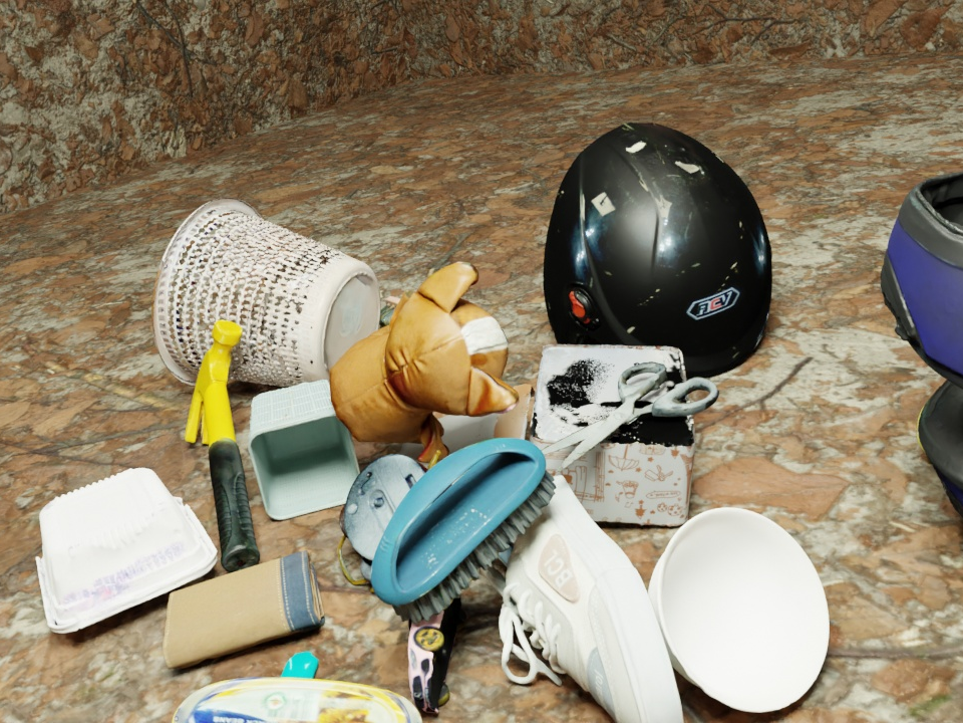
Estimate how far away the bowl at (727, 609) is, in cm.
57.5
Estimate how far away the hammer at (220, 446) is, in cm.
87.4
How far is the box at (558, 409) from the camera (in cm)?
79.9
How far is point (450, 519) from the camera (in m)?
0.57
